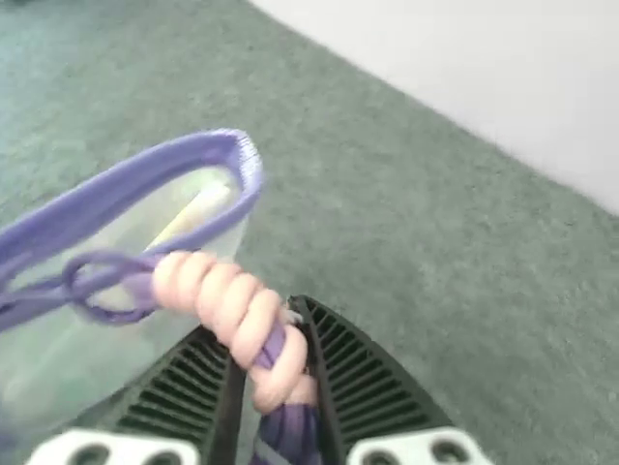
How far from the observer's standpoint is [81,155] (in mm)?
378

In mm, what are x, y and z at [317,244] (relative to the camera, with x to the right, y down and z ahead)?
(-2, 10, 380)

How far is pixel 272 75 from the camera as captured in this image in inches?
17.85

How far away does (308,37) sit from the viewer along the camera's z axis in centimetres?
48.0

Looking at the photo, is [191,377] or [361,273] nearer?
[191,377]

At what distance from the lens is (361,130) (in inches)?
17.41

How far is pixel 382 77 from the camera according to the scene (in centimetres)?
47.0

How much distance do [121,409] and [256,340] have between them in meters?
0.031

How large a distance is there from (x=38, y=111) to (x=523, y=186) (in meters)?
0.466

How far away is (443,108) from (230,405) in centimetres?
43.3

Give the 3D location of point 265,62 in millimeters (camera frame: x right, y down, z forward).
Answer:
(-57, -179, 459)

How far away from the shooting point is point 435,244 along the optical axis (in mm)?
400

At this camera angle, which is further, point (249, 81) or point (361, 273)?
point (249, 81)

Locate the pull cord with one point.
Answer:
[227,308]

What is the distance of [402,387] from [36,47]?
1.593ft

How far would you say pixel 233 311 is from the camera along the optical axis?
103 millimetres

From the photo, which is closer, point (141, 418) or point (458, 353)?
point (141, 418)

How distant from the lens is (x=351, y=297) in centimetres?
36.4
